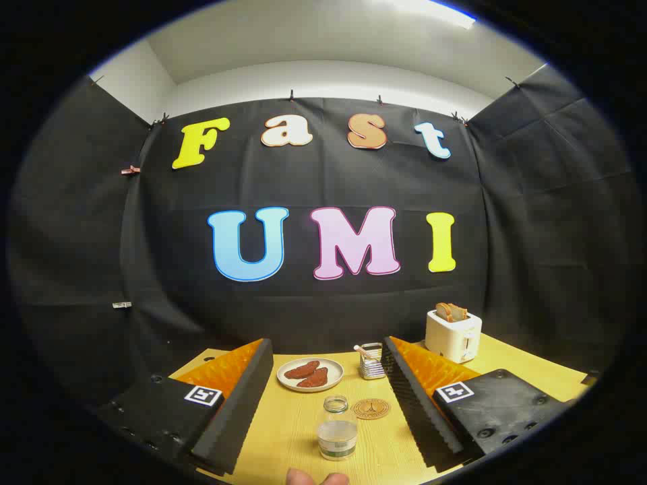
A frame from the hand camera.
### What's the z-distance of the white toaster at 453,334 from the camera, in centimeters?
Close to 48.2 centimeters.

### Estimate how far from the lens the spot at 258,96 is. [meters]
The depth is 0.919 meters.

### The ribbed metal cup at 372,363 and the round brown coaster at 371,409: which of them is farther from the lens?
My answer is the ribbed metal cup.

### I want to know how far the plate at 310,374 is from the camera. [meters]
It's roughly 0.532 meters from the lens.

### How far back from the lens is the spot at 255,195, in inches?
Roughly 31.5 inches.

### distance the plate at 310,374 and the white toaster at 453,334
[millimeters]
Approximately 430 millimeters.

